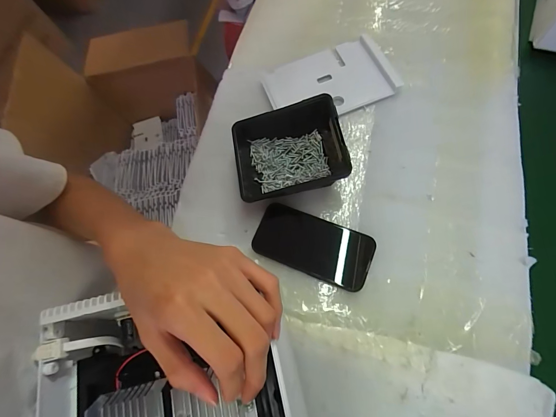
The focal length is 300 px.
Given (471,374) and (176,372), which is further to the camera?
(471,374)

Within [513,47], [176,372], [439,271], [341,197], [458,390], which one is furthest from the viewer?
[513,47]

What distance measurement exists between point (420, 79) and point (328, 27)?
195 mm

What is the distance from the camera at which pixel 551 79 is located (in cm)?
45.0

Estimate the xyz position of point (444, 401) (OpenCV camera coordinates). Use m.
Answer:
(0.176, 0.203, 0.316)

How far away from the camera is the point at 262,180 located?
1.399 ft

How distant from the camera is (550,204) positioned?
0.58m

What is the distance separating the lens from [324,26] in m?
0.54

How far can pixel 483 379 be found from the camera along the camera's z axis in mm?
311

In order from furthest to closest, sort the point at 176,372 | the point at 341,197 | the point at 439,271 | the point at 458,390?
the point at 341,197 > the point at 439,271 > the point at 458,390 > the point at 176,372

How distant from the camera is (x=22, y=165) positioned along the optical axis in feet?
0.95

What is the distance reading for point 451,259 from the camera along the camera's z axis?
37.2cm

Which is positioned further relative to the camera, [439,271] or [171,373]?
[439,271]

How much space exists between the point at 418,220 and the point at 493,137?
167mm

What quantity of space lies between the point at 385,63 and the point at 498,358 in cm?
43.1

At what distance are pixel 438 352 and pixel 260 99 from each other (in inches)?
16.19

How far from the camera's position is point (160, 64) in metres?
1.08

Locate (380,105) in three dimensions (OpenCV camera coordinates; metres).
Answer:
(0.157, -0.158, 0.463)

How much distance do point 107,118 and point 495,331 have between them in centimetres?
144.3

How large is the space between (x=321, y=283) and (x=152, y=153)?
0.98 m

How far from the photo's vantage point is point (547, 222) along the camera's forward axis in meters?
0.59

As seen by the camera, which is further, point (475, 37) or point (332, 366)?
point (475, 37)

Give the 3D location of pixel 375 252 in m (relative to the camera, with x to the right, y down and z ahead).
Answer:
(0.122, 0.056, 0.378)
